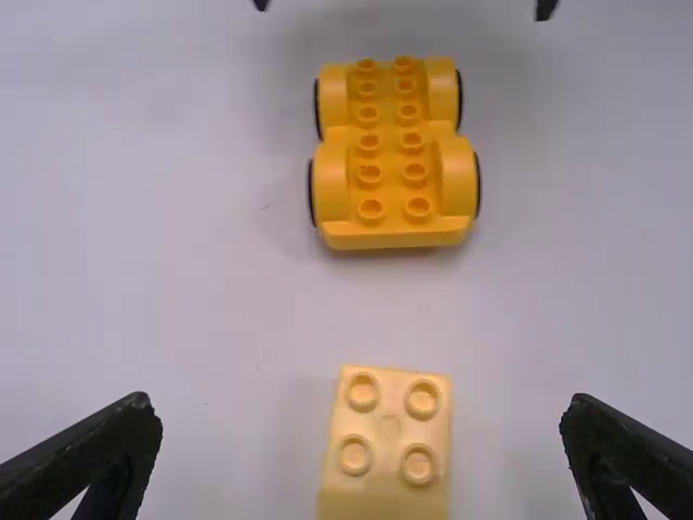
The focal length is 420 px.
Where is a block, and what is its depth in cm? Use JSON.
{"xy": [386, 470], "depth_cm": 10.5}
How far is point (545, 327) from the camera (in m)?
0.14
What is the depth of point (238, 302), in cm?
15.5
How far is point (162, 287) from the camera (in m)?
0.16
